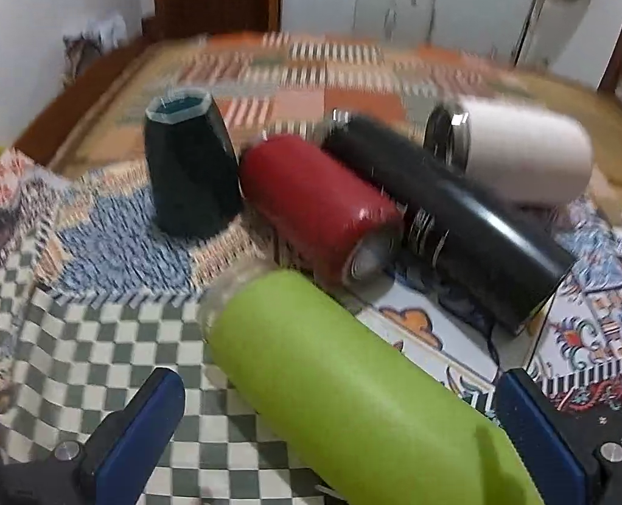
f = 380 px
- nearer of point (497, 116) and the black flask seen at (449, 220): the black flask seen at (449, 220)
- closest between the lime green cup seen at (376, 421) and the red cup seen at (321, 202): the lime green cup
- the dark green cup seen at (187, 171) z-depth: 23.4 cm
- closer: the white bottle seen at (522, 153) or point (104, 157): the white bottle seen at (522, 153)
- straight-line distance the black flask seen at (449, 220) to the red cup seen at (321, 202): 7.4 cm
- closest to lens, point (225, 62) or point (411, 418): point (411, 418)
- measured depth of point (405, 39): 152.7 cm
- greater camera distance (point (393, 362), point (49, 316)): point (49, 316)
